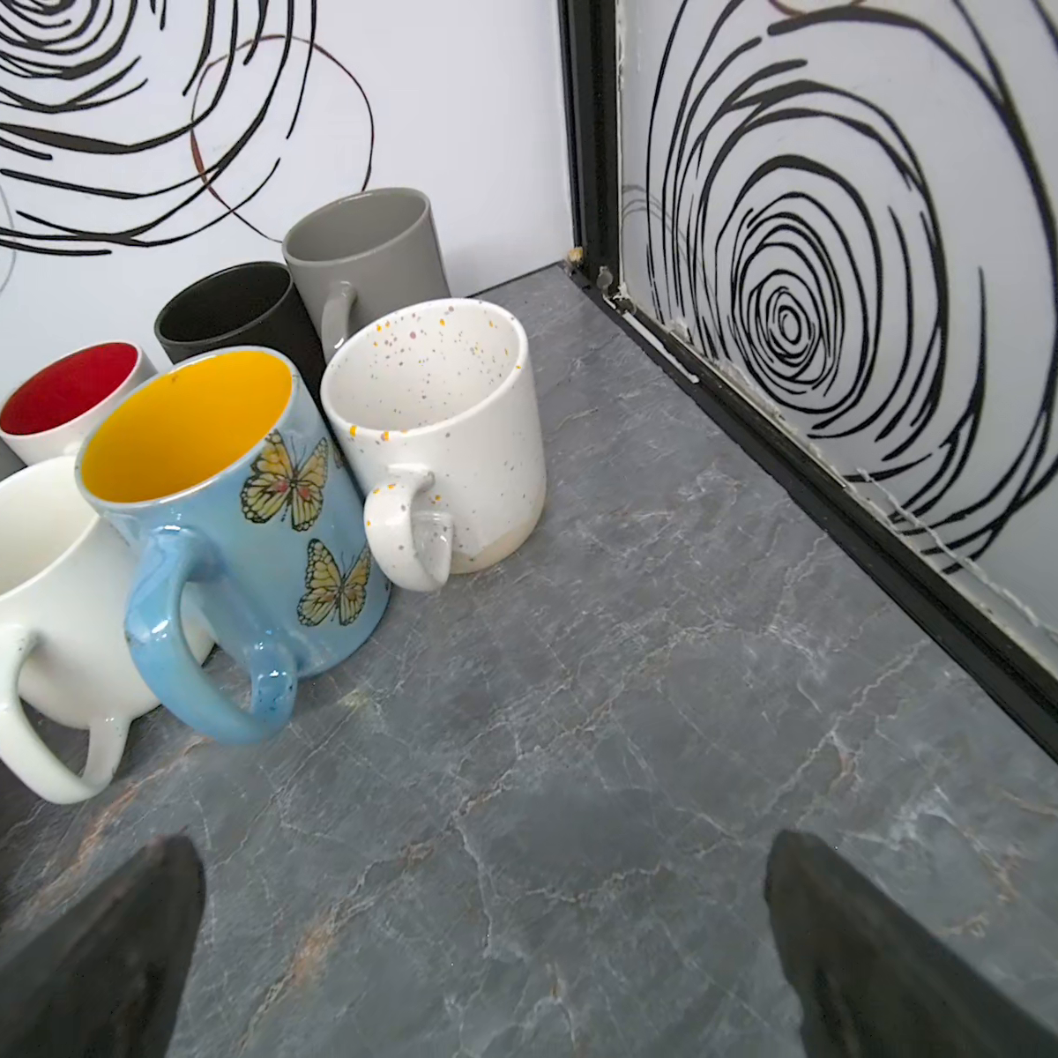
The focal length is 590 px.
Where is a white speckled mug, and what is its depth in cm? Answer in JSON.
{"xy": [435, 429], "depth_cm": 21.8}
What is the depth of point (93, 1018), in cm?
7.2
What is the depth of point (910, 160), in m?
0.239
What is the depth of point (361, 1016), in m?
0.189
